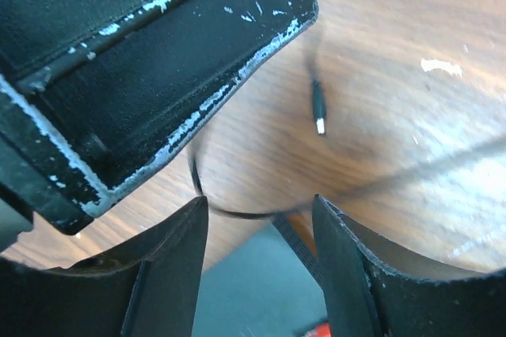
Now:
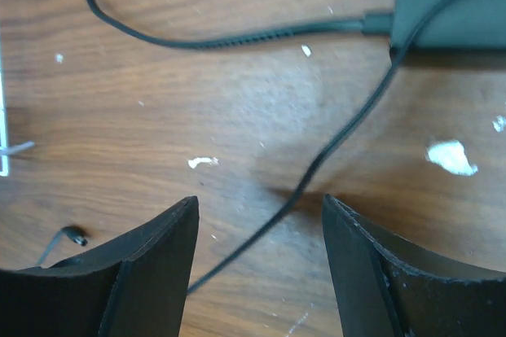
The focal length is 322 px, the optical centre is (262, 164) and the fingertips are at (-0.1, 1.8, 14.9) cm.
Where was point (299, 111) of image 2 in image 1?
out of view
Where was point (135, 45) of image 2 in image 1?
out of view
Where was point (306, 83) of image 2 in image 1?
out of view
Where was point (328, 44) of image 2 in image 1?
out of view
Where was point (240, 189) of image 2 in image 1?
[475, 103]
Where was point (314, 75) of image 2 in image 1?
out of view
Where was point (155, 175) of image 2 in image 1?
[371, 64]
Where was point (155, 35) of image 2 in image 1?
out of view
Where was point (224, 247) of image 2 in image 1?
[424, 153]
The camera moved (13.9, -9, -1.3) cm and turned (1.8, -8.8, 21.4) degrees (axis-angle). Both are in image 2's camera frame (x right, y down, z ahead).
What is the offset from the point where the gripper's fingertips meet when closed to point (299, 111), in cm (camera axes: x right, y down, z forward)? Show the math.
Same point in image 1: out of view, so can't triangulate
Depth ≈ 15.3 cm
Right of the camera = (x - centre x) · depth / focal length = (299 - 262) · 15.3 / 322 = 1.8 cm
Down from the camera = (y - centre y) · depth / focal length = (111 - 164) · 15.3 / 322 = -2.5 cm
From the fingertips = (right, down, depth) - fingertips = (1.8, -2.5, 15.3) - (-0.1, 1.8, 14.9) = (1.9, -4.3, 0.4) cm
Between the fingers? no
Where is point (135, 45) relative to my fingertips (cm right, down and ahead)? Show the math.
Same point in image 1: out of view, so can't triangulate
Depth ≈ 19.5 cm
Right of the camera = (x - centre x) · depth / focal length = (135 - 262) · 19.5 / 322 = -7.7 cm
Down from the camera = (y - centre y) · depth / focal length = (45 - 164) · 19.5 / 322 = -7.2 cm
From the fingertips = (right, down, depth) - fingertips = (-7.7, -7.2, 19.5) - (-0.1, 1.8, 14.9) = (-7.6, -9.0, 4.6) cm
Between the fingers? no
